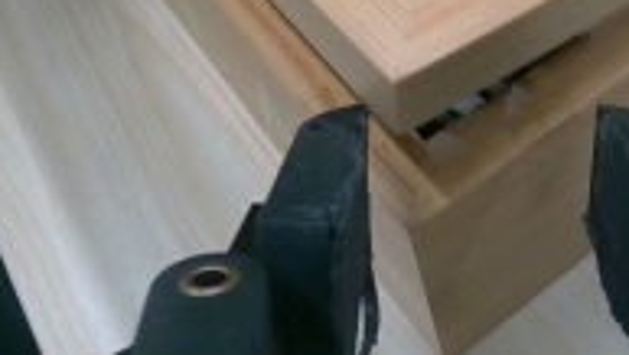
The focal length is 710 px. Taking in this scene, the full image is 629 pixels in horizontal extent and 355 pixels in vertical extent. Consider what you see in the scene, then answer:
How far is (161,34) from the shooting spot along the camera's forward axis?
0.850ft

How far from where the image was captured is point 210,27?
192 millimetres

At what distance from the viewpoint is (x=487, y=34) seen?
0.081 meters

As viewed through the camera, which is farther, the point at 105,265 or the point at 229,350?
the point at 105,265

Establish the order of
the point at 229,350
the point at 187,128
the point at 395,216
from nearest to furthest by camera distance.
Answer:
the point at 229,350, the point at 395,216, the point at 187,128

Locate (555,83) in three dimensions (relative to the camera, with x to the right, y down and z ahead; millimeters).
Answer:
(43, -17, 120)

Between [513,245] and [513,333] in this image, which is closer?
[513,245]

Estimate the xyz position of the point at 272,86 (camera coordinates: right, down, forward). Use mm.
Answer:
(-9, -20, 155)

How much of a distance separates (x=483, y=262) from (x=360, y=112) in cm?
5.3

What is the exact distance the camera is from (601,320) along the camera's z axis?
17.0cm

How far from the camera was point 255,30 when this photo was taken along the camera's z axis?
0.144 m

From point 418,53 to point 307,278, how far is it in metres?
0.028

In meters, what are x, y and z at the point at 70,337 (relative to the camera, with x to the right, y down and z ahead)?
(-0.064, 0.042, 0.204)

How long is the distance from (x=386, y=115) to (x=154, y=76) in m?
0.169

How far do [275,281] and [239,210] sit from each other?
0.467 feet

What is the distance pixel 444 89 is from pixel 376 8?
0.013 metres

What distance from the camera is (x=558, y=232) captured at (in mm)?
154

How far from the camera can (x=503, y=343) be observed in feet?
0.570

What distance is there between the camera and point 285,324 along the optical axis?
7.3 centimetres

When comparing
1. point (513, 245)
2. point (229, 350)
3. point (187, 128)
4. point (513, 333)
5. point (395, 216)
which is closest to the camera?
point (229, 350)

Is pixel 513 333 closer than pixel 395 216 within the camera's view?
No

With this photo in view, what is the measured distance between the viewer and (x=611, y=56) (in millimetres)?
121
